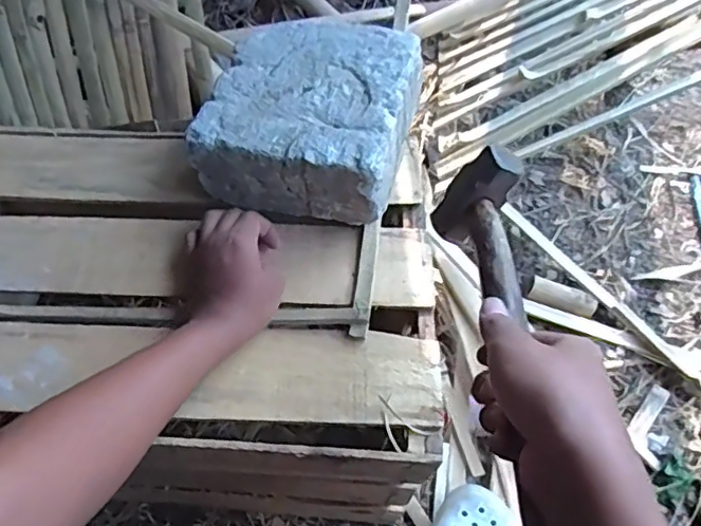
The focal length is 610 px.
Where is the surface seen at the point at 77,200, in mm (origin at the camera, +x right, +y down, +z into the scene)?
(-304, -69, 658)

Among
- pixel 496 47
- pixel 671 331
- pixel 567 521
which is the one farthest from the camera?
pixel 496 47

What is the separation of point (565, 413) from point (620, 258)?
809 mm

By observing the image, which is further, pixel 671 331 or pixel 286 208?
pixel 671 331

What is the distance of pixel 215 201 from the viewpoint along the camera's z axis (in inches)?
25.04

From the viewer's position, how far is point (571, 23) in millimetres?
1042

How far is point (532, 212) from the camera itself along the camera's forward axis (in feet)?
3.531

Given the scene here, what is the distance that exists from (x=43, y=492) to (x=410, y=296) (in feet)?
1.240

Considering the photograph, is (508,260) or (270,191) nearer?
(508,260)

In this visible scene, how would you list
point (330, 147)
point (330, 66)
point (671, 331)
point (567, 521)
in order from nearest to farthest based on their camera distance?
point (567, 521)
point (330, 147)
point (330, 66)
point (671, 331)

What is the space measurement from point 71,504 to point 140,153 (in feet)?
1.441

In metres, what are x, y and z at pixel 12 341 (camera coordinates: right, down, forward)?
(-0.332, 0.077, 0.568)

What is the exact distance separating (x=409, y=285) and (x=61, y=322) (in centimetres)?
34.5

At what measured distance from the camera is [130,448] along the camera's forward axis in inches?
16.13

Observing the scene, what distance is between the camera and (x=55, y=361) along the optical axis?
569 millimetres

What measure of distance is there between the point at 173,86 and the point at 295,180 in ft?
1.786

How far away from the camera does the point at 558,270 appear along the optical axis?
1026 mm

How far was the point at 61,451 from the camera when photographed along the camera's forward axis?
1.150 ft

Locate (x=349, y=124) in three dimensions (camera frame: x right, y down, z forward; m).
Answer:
(-0.004, -0.128, 0.579)

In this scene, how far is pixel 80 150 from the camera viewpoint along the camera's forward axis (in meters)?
0.691

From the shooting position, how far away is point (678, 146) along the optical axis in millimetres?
1158

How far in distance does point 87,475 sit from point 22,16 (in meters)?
0.824
